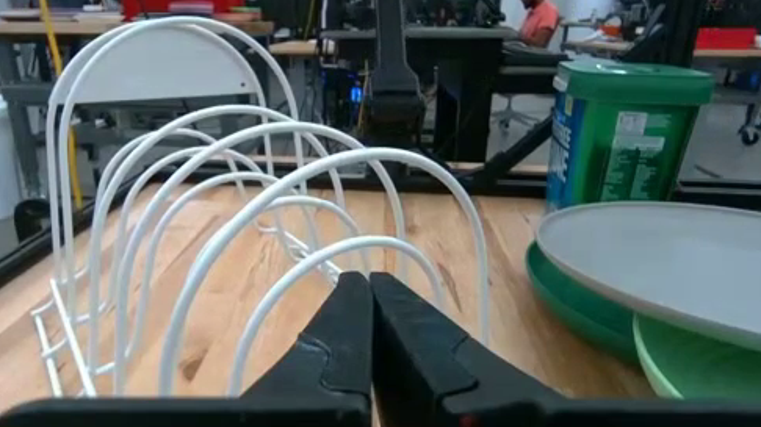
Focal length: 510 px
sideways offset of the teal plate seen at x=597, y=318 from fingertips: 19.7 centimeters to the right
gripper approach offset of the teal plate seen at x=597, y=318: 23.9 centimeters
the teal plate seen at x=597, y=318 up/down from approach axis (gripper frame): 15.3 centimeters down
